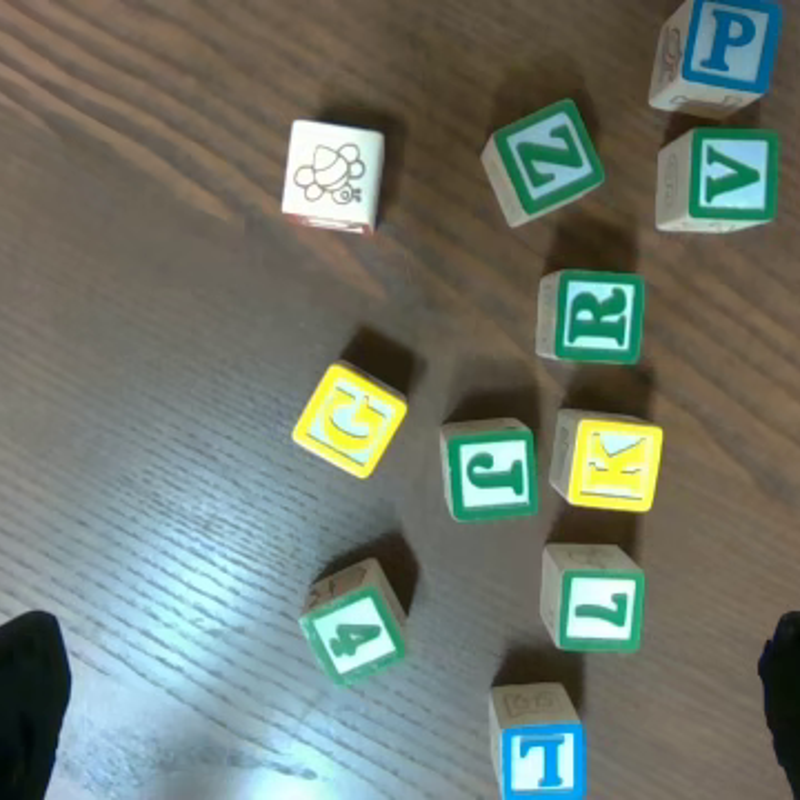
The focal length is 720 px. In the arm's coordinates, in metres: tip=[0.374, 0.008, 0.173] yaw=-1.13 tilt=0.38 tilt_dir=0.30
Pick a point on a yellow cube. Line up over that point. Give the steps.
Yellow cube: pixel (352, 414)
Spot straight below the gripper: (381, 464)
Offset right in the image ≈ -0.009 m
Offset up in the image ≈ 0.018 m
Image right, in the arm's axes = (cos(yaw), sin(yaw)) = (cos(-1.13), sin(-1.13)) = (0.427, -0.904)
Image up, in the arm's axes = (-sin(yaw), cos(yaw)) = (0.904, 0.427)
Move = offset right * image right + offset up * image up = -0.009 * (0.427, -0.904) + 0.018 * (0.904, 0.427) = (0.012, 0.016) m
Goal = tip + move = (0.374, 0.008) + (0.012, 0.016) = (0.386, 0.024) m
Distance to move = sqrt(0.012^2 + 0.016^2) = 0.02000 m
Lined up already (within 0.02 m)? 0.02000 >= 0.02, so no
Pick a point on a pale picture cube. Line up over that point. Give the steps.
Pale picture cube: pixel (338, 154)
Spot straight below the gripper: (381, 464)
Offset right in the image ≈ -0.014 m
Offset up in the image ≈ 0.103 m
Image right, in the arm's axes = (cos(yaw), sin(yaw)) = (cos(-1.13), sin(-1.13)) = (0.427, -0.904)
Image up, in the arm's axes = (-sin(yaw), cos(yaw)) = (0.904, 0.427)
Move = offset right * image right + offset up * image up = -0.014 * (0.427, -0.904) + 0.103 * (0.904, 0.427) = (0.087, 0.057) m
Goal = tip + move = (0.374, 0.008) + (0.087, 0.057) = (0.461, 0.065) m
Distance to move = sqrt(0.087^2 + 0.057^2) = 0.104 m
Lined up already (within 0.02 m)? 0.104 >= 0.02, so no
